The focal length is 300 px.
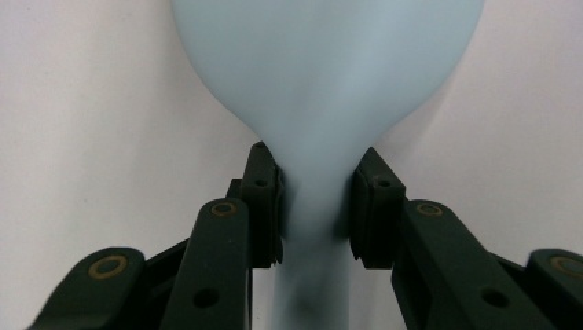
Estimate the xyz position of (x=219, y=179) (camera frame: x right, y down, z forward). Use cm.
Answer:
(-2.8, 0.6, 11.6)

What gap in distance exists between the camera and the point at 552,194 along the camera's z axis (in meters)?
0.108

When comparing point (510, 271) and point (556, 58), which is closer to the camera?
point (510, 271)

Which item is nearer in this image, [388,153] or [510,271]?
[510,271]

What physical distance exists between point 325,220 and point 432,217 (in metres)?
0.028

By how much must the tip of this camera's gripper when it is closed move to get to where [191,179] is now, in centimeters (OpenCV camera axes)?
(-4.9, 0.4, 0.5)

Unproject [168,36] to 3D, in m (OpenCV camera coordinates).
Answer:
(-0.043, -0.045, 0.104)

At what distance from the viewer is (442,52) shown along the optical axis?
69 mm

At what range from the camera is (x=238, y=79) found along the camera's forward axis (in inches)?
2.75

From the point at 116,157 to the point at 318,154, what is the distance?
8.6 centimetres

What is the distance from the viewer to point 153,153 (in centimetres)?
11.5

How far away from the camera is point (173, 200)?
12.0 centimetres

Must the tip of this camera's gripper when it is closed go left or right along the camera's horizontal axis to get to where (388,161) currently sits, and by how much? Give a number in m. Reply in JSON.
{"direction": "right", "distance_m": 0.026}

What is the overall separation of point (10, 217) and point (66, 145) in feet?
0.148

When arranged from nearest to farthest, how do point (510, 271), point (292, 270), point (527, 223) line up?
point (510, 271) < point (292, 270) < point (527, 223)

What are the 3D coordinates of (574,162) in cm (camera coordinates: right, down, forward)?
(9.9, -0.1, 10.4)

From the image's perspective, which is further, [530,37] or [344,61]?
[530,37]

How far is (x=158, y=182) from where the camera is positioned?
118 mm

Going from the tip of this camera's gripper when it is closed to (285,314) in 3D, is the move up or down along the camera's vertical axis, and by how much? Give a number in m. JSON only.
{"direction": "down", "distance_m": 0.047}

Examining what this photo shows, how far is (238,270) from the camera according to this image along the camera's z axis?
0.176ft

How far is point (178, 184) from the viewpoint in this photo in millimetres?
118

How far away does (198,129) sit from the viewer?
112 millimetres

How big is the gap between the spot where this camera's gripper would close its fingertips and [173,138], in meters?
0.056

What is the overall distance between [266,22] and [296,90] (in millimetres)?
16

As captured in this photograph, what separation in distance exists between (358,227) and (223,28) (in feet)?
0.196

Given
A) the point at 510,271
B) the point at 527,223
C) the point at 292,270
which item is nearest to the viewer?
the point at 510,271

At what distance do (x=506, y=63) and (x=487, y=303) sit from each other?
0.086 metres
